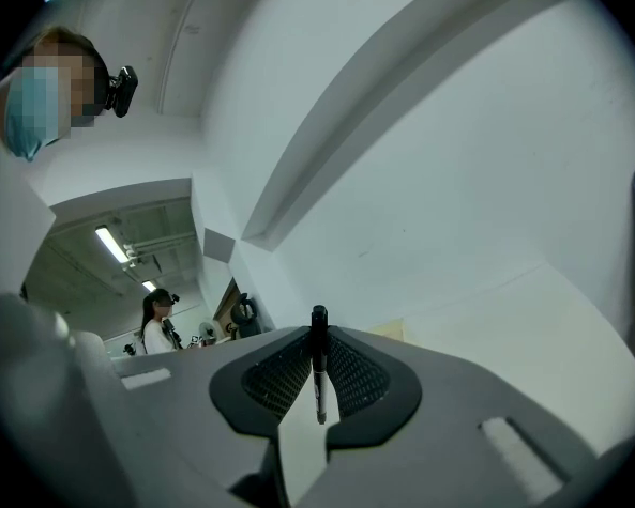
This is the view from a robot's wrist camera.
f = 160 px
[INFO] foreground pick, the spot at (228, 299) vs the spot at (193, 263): The spot at (228, 299).
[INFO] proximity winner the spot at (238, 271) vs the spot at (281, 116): The spot at (281, 116).
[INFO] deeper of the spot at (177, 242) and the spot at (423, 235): The spot at (177, 242).
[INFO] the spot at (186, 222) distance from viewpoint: 2.72 m.
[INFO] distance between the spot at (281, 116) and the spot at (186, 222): 3.37 m.
